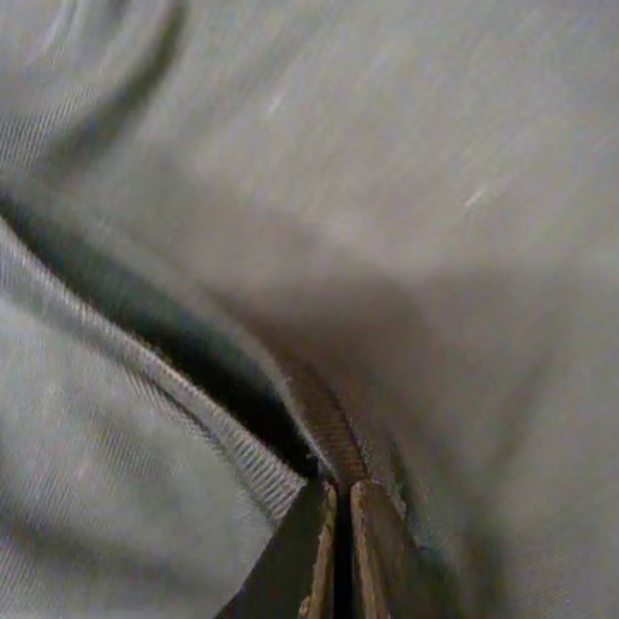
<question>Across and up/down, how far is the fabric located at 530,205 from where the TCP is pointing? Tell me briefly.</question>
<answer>Correction is 4.9 centimeters right and 3.5 centimeters up.</answer>
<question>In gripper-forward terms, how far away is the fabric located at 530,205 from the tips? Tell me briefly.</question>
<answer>7.1 centimeters along the approach axis.</answer>
